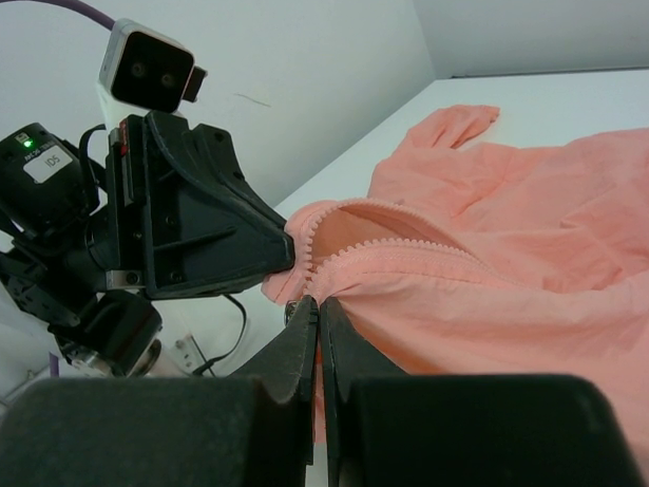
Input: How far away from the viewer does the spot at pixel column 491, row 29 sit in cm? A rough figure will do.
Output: 80 centimeters
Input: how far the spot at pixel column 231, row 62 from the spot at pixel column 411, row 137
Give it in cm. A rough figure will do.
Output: 35 centimeters
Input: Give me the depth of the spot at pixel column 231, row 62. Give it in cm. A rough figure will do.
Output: 73 centimeters
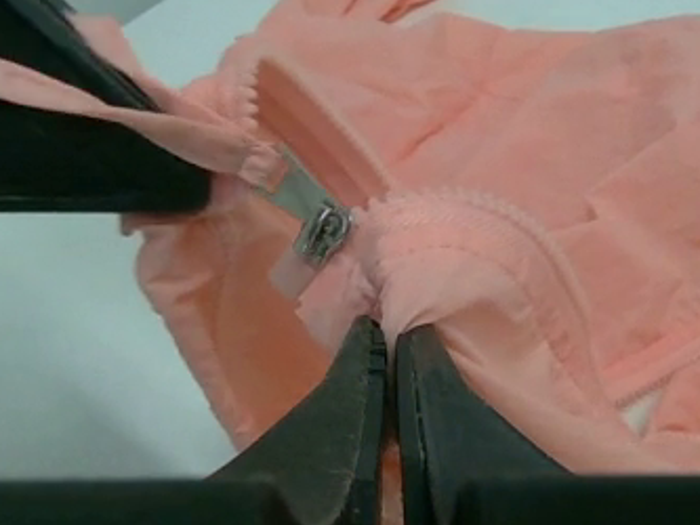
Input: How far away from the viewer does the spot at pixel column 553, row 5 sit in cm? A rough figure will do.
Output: 58 centimeters
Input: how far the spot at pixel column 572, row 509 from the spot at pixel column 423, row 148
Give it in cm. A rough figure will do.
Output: 45 centimeters
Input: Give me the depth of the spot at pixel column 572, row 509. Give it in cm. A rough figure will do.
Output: 3 centimeters
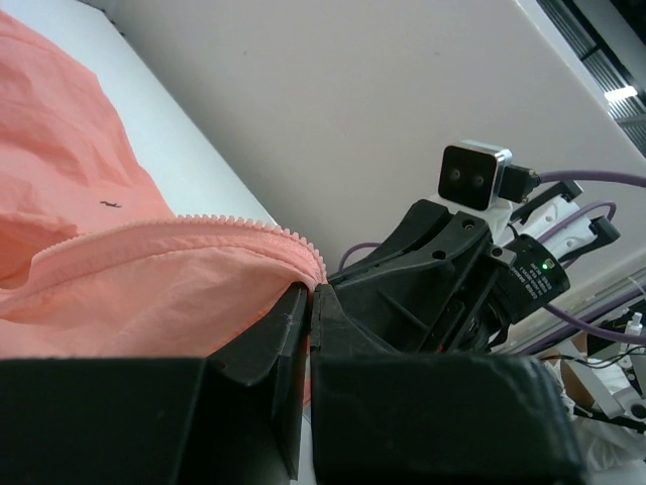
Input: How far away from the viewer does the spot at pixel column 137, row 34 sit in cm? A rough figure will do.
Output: 82 centimeters
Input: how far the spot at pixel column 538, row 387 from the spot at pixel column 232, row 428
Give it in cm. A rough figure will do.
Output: 3 centimeters
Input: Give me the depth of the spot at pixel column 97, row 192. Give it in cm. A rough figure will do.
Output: 39 centimeters
